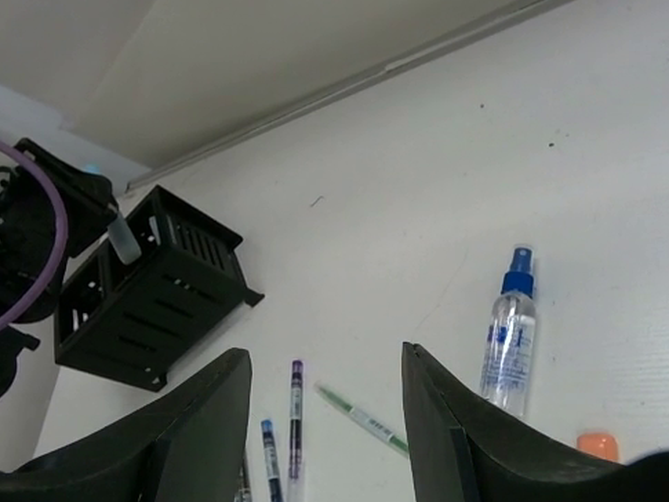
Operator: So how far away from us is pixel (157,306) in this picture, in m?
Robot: 0.556 m.
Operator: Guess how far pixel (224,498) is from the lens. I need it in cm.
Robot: 11.2 cm.
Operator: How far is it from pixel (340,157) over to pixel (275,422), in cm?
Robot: 30.1 cm.
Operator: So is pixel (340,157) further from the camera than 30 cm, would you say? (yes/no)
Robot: Yes.
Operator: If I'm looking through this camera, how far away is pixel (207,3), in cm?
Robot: 62.9 cm.
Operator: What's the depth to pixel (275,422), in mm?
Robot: 517 mm.
